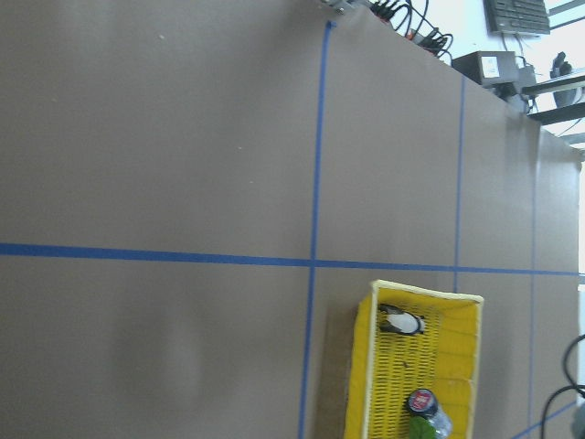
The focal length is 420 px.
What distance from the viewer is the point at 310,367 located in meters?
0.57

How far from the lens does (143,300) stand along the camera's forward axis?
42.3 cm

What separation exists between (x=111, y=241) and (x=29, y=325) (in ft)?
0.32

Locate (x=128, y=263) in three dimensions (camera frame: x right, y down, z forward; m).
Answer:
(-0.160, 0.042, 0.414)

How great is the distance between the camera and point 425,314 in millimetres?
741

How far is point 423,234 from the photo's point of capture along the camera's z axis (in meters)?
0.76

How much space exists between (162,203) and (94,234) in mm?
73

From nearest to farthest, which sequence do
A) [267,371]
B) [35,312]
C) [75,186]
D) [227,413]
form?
[35,312] → [75,186] → [227,413] → [267,371]

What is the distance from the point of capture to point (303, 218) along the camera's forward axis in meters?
0.57

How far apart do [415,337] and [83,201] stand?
0.56 metres

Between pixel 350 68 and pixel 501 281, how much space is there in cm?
62.5

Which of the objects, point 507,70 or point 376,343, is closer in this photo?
point 376,343

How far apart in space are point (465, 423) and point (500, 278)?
371 mm

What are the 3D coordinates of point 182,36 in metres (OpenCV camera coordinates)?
(-0.119, -0.200, 0.458)

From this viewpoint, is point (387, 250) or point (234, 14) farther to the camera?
point (387, 250)

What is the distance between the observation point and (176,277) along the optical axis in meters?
0.45

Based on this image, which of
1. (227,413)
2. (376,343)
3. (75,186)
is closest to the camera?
(75,186)

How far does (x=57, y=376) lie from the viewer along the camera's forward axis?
1.216 feet

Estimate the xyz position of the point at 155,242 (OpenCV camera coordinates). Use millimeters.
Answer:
(-139, 22, 433)

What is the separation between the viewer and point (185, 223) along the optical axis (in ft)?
1.49

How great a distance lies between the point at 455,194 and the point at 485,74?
38.2cm

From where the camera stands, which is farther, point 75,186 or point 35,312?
point 75,186

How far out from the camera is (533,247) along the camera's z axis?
1095 mm
